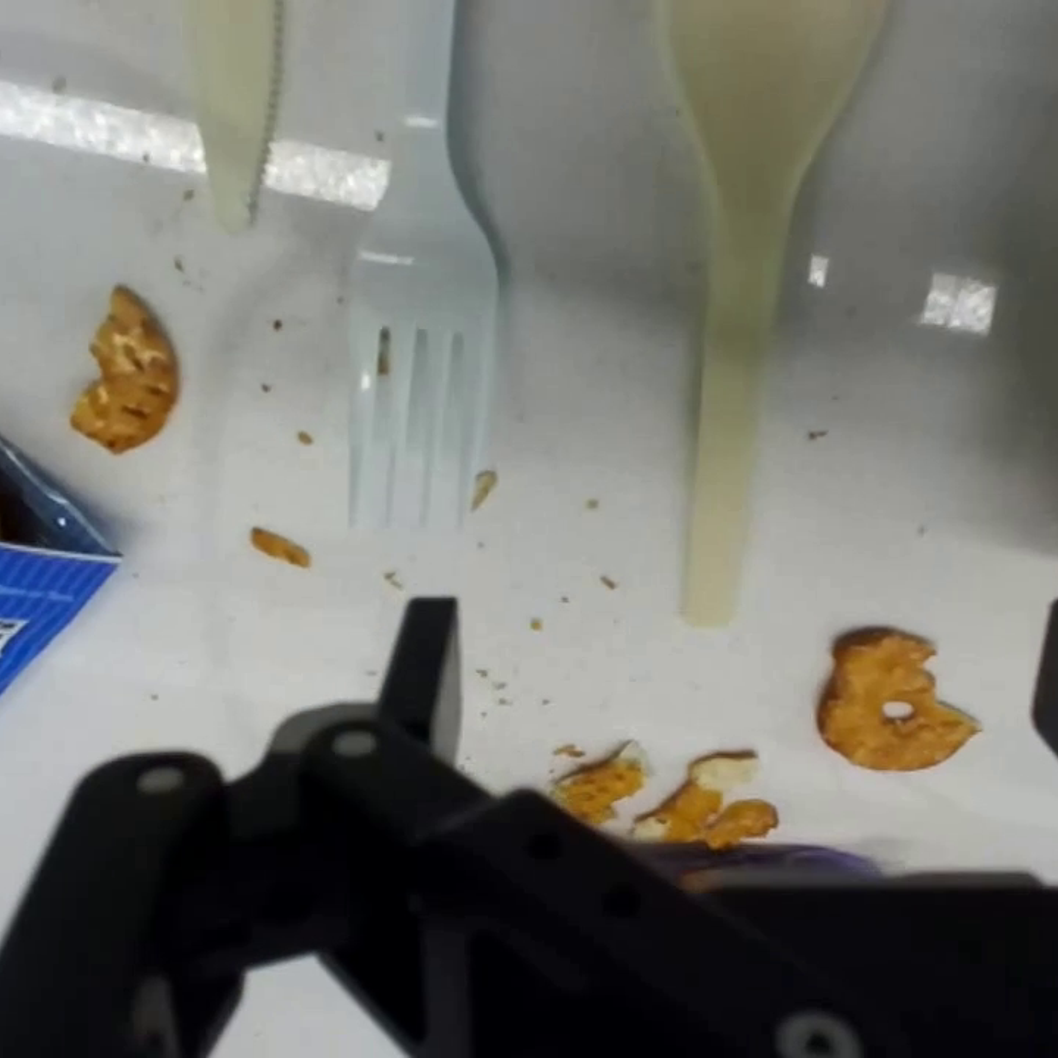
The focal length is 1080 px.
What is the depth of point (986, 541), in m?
0.224
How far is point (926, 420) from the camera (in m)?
0.211
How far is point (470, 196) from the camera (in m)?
0.192
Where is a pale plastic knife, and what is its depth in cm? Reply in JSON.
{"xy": [231, 93], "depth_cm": 18.4}
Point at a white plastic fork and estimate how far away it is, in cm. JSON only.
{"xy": [426, 284], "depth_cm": 19.7}
